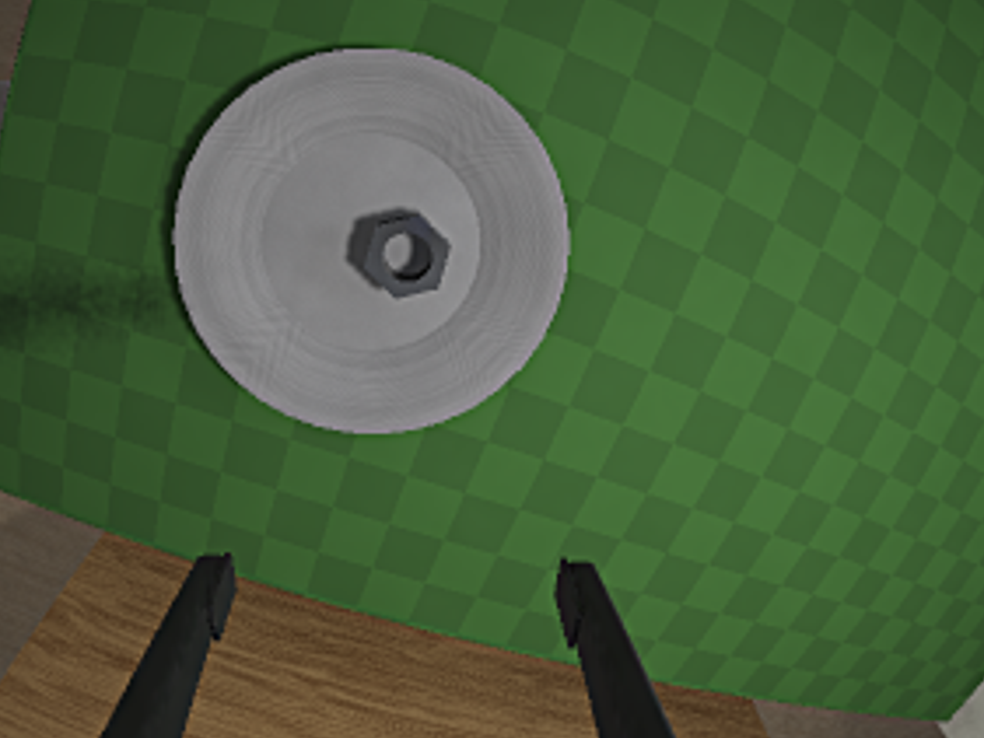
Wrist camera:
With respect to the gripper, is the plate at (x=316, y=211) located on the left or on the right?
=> left
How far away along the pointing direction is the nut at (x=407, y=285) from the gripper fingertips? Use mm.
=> 211 millimetres
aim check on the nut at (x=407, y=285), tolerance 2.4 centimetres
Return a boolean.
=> true
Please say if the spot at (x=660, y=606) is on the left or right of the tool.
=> right
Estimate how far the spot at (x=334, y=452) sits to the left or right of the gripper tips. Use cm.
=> left: 4 centimetres
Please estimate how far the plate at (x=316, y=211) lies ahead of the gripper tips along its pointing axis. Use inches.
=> 9 inches
